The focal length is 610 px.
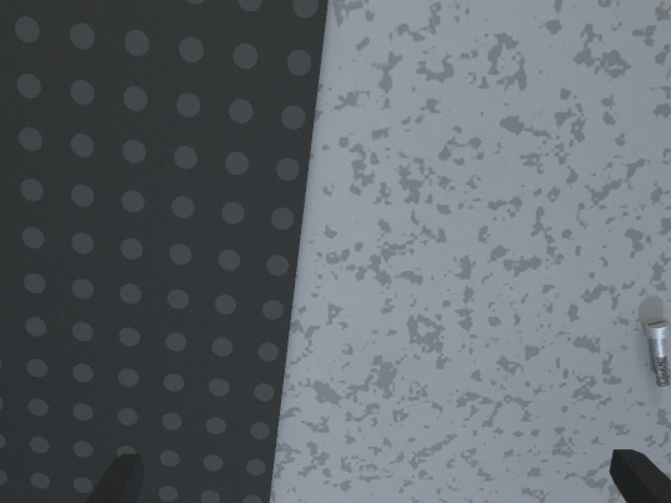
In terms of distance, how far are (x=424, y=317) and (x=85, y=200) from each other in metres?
0.11

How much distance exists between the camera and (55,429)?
19.9 cm

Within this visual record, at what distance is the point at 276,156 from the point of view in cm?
17.3

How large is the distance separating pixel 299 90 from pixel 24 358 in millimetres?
122

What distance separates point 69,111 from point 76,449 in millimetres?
113

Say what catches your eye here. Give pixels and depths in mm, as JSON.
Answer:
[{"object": "bolt", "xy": [659, 347], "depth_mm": 193}]

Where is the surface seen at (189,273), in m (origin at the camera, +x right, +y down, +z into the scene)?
(-0.045, 0.007, 0.183)

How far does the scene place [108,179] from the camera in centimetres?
17.3

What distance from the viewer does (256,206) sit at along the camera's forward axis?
0.18 m

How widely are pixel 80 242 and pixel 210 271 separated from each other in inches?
1.56

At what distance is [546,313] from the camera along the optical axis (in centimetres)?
19.4

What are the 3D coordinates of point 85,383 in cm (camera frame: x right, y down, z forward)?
(-8.2, 4.3, 19.4)

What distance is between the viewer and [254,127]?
17.1 centimetres

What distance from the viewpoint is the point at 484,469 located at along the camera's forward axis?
0.695 feet

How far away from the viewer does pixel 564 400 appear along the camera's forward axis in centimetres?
20.4
